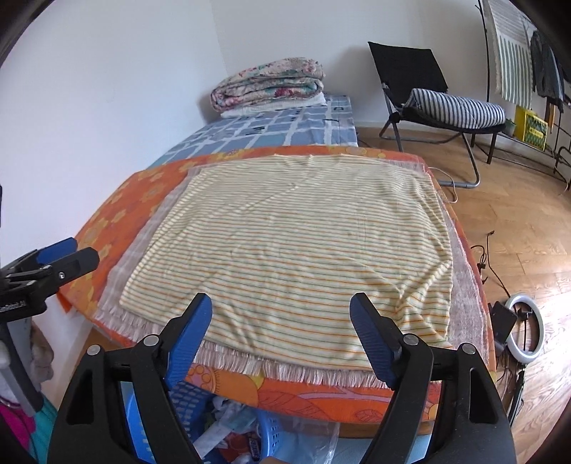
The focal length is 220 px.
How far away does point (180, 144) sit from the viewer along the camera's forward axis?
107.4cm

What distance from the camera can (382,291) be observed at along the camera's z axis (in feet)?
0.81

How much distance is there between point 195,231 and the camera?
1.274ft

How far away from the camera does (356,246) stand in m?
0.31

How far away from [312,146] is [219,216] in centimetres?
37.4

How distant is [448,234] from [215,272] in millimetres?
387

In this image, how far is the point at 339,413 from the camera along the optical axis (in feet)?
0.54

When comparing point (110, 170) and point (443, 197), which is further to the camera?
point (110, 170)

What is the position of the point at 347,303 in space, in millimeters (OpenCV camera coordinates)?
(79, 79, 247)

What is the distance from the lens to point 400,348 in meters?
0.06

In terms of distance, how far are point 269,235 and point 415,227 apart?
244 mm

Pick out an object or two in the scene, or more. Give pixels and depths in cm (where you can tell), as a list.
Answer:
- basket (182, 403): 32.4 cm
- white ring light (525, 334)

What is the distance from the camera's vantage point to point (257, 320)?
25.2cm

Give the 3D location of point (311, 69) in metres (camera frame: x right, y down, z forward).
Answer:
(0.167, -0.933, 0.956)

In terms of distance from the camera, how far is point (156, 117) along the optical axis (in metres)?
0.93

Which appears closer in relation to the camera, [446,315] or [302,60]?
[446,315]

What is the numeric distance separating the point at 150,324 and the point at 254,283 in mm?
176

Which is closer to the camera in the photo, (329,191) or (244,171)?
(329,191)
